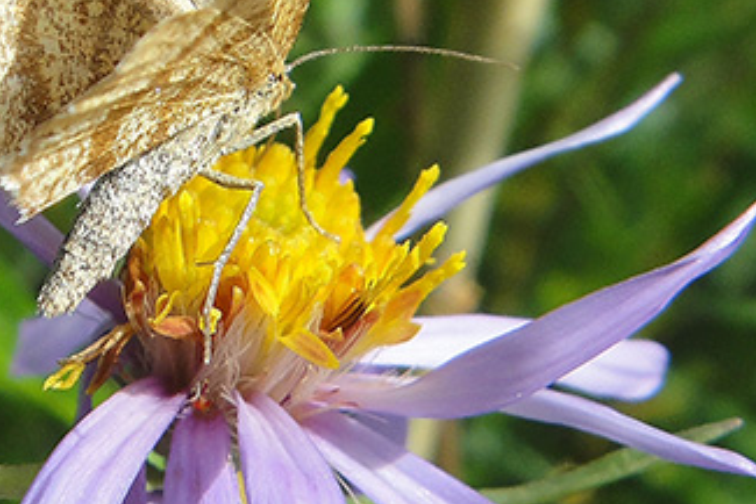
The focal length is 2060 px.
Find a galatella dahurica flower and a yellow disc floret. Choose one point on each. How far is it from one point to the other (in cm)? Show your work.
Galatella dahurica flower: at (282, 477), depth ~ 5.4 cm
Yellow disc floret: at (270, 275), depth ~ 5.8 cm
Offset in the image plane ~ 0.6 cm
Depth offset = 5.8 - 5.4 = 0.4 cm
Straight-line distance = sqrt(offset in the image plane**2 + depth offset**2) = sqrt(0.6**2 + 0.4**2) = 0.7 cm
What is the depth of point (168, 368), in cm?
5.9
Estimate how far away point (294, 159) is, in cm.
6.3
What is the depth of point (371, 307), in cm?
5.9
